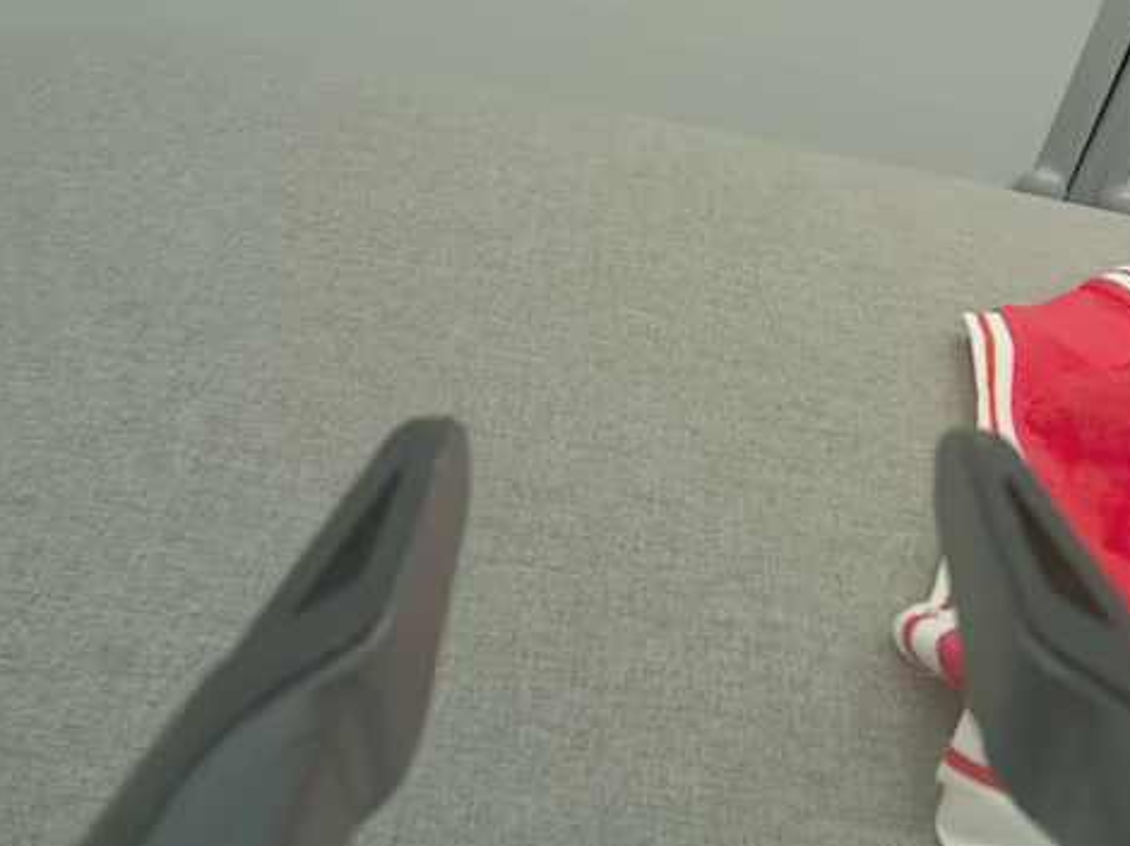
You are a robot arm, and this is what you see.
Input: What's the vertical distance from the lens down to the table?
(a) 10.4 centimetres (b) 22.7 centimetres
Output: (b)
